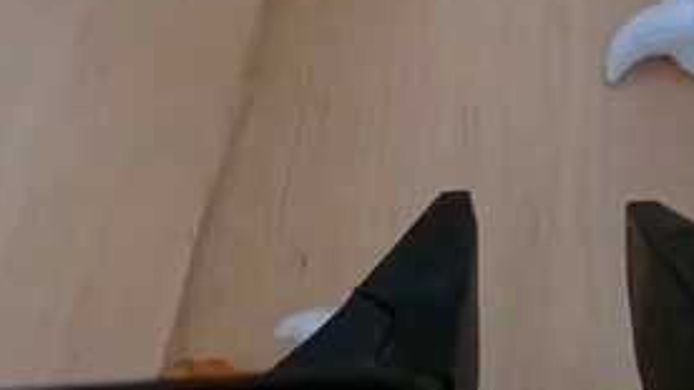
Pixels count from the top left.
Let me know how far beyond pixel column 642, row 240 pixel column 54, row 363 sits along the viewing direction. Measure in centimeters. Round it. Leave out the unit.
9
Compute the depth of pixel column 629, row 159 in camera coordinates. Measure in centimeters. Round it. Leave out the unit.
18
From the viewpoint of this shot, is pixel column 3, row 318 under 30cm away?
Yes
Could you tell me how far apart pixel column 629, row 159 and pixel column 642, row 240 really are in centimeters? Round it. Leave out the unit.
9
